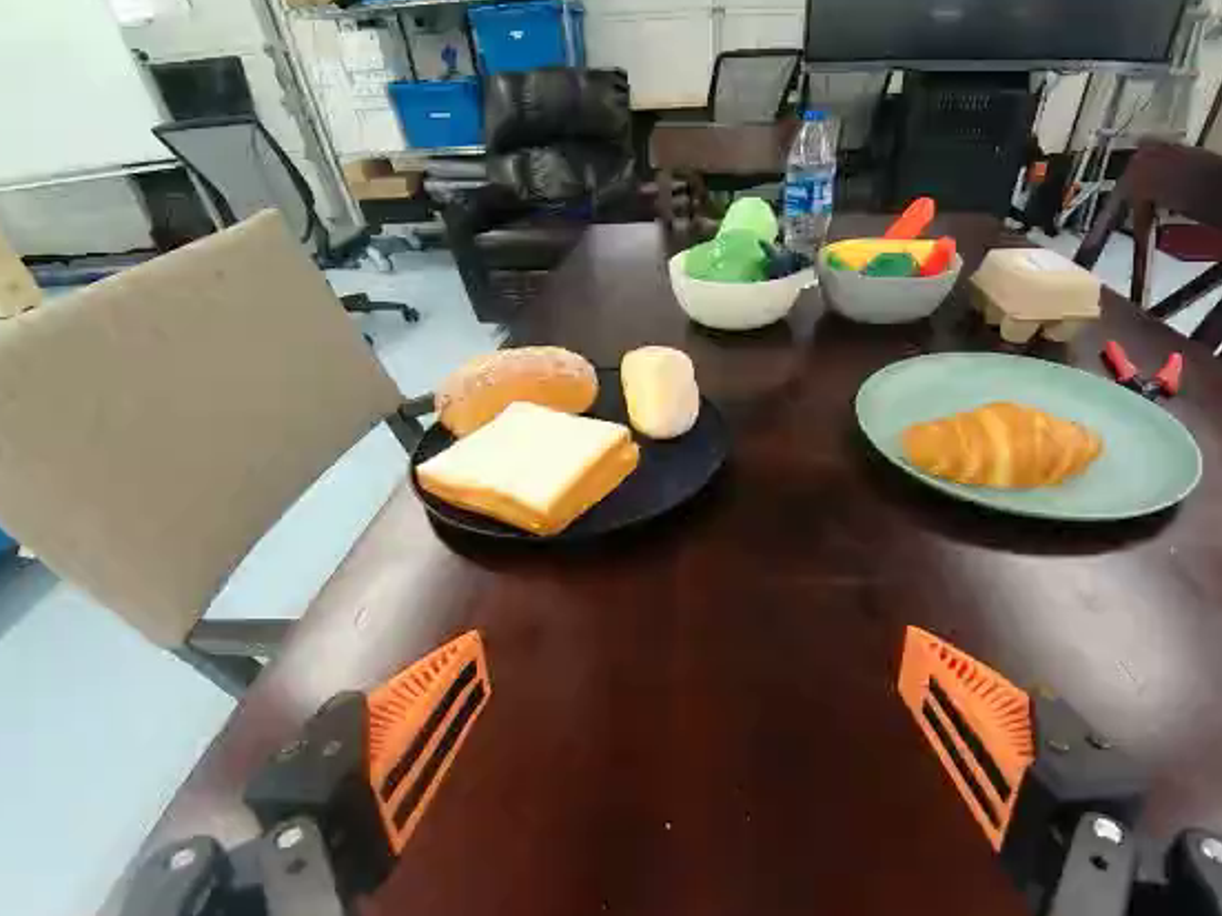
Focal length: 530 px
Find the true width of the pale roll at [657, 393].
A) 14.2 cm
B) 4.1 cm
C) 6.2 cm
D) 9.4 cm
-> C)
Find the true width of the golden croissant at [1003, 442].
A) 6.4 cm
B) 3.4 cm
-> A)
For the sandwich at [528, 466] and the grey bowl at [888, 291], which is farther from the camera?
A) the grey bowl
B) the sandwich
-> A)
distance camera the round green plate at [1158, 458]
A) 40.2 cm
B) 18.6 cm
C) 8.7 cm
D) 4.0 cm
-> A)
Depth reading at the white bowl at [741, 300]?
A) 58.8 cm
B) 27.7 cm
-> A)
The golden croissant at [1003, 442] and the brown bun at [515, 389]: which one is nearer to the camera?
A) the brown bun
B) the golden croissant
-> B)
